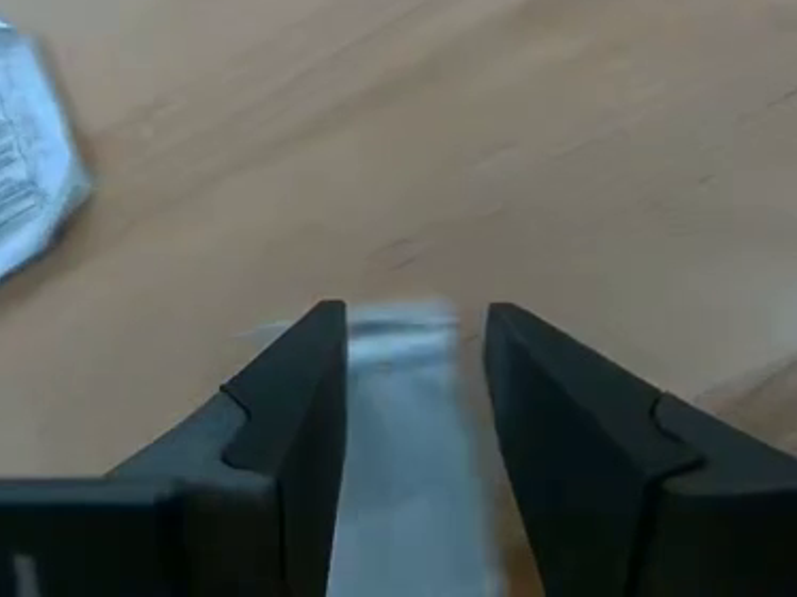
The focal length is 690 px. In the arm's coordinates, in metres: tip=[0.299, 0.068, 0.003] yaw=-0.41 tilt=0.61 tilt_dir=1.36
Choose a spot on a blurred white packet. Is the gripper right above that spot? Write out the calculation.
Blurred white packet: pixel (399, 406)
Going straight down, the gripper lands at: (426, 340)
Gap right in the image ≈ -0.005 m
Gap up in the image ≈ -0.010 m
Image right, in the arm's axes = (cos(yaw), sin(yaw)) = (cos(-0.41), sin(-0.41)) = (0.917, -0.399)
Image up, in the arm's axes = (-sin(yaw), cos(yaw)) = (0.399, 0.917)
Move = gap right × image right + gap up × image up = -0.005 × (0.917, -0.399) + (-0.010) × (0.399, 0.917) = (-0.009, -0.007) m
Target = tip + move = (0.299, 0.068) + (-0.009, -0.007) = (0.290, 0.061) m
Distance to move = √((-0.009)² + (-0.007)²) = 0.011 m
Lined up (within 0.02 m)? 0.011 < 0.02, so yes
